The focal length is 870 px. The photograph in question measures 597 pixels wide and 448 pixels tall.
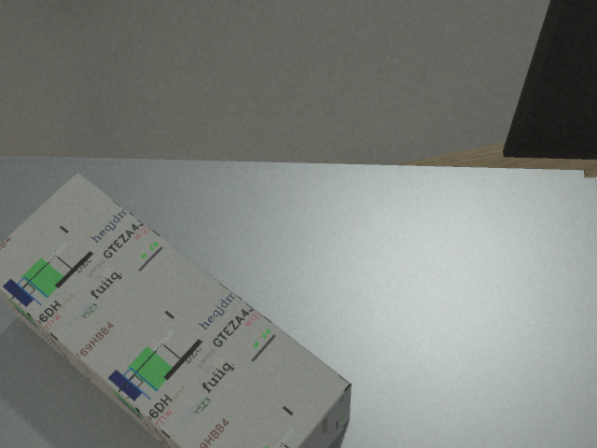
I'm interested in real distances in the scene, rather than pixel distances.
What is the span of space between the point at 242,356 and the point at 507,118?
5.655ft

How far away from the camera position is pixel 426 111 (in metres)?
2.076

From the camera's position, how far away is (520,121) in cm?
81.4

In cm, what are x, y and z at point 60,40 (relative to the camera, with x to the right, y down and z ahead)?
(-61.0, -46.9, 222.0)

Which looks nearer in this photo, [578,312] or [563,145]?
[578,312]

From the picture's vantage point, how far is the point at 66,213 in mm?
491

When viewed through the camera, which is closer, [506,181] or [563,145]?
[506,181]

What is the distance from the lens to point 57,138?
6.824ft

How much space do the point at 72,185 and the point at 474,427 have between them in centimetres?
27.0

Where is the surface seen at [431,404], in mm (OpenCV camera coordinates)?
(78, 105, 507)

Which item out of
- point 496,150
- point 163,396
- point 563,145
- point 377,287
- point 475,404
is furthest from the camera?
point 496,150

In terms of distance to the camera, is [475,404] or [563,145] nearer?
[475,404]

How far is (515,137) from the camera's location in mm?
838

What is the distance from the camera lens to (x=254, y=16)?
7.325 feet

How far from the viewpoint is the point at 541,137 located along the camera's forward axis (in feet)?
2.738

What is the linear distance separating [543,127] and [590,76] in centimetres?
8.3

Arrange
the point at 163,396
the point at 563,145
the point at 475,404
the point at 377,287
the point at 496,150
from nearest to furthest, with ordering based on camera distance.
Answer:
the point at 163,396, the point at 475,404, the point at 377,287, the point at 563,145, the point at 496,150

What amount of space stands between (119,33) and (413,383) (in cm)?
188.2

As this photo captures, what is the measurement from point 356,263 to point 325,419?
0.137 meters

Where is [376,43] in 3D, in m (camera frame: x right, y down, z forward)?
(0.195, -0.453, 2.177)

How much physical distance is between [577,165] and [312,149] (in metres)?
1.119

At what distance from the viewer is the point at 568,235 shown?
554mm

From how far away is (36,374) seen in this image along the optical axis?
20.66 inches
